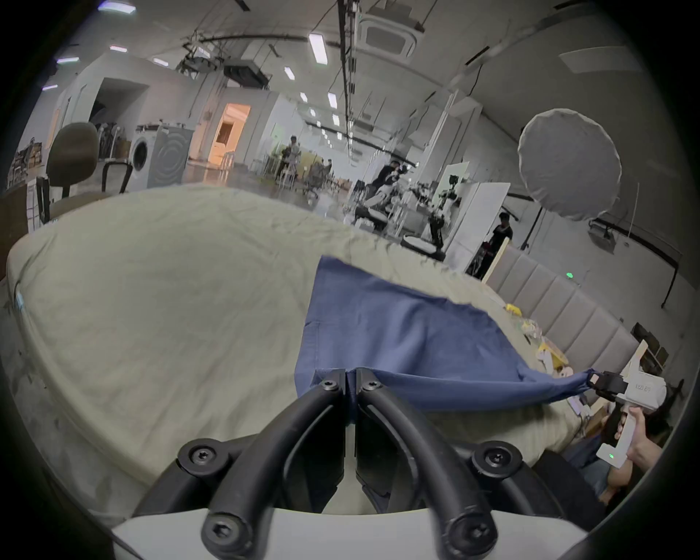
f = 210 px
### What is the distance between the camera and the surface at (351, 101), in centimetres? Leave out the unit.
573.1

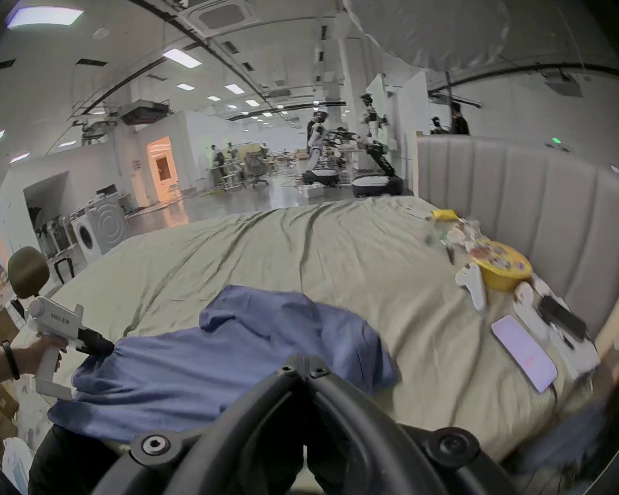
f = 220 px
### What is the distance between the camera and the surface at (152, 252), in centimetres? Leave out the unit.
81.7

